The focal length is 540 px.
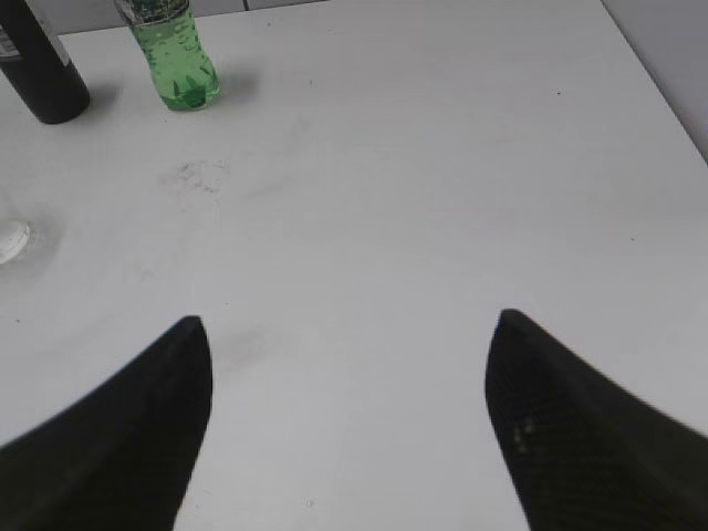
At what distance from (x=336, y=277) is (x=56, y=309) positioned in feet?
0.693

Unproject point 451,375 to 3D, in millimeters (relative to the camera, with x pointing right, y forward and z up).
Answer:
(61, 349, -84)

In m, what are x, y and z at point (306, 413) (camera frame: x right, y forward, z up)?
(-0.031, 0.343, -0.106)

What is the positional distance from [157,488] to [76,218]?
43.4 cm

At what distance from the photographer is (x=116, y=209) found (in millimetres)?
468

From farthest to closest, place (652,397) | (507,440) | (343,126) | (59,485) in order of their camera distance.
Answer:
1. (343,126)
2. (652,397)
3. (507,440)
4. (59,485)

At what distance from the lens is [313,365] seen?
36.2 centimetres

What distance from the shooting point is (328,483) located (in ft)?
1.040

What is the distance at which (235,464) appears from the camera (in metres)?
0.329

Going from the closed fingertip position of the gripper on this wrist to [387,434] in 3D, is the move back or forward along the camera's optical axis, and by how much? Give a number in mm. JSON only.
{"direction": "forward", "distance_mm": 209}

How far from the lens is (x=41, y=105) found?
0.534 meters

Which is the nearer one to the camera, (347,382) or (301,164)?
(347,382)

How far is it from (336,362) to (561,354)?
10.77 inches

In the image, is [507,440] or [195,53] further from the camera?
[195,53]

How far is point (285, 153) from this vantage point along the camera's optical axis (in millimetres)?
491

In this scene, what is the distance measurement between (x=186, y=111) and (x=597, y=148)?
0.384 meters

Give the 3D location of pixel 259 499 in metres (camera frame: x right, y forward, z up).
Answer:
(-0.056, 0.316, -0.147)

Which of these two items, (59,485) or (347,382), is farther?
(347,382)

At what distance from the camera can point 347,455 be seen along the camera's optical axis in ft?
1.067

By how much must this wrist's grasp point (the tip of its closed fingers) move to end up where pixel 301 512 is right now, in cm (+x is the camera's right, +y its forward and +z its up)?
(-3.0, 18.8, -12.6)

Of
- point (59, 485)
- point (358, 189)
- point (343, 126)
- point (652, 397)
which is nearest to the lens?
point (59, 485)

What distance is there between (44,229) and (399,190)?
0.301m

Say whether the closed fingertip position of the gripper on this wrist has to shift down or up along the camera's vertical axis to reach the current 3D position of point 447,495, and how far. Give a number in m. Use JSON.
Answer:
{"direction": "down", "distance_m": 0.115}

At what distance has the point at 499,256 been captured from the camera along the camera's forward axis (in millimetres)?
401

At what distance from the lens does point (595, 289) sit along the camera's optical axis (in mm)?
377

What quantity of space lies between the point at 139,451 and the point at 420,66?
1.711ft

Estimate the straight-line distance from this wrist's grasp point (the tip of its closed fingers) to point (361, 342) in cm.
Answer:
25.1
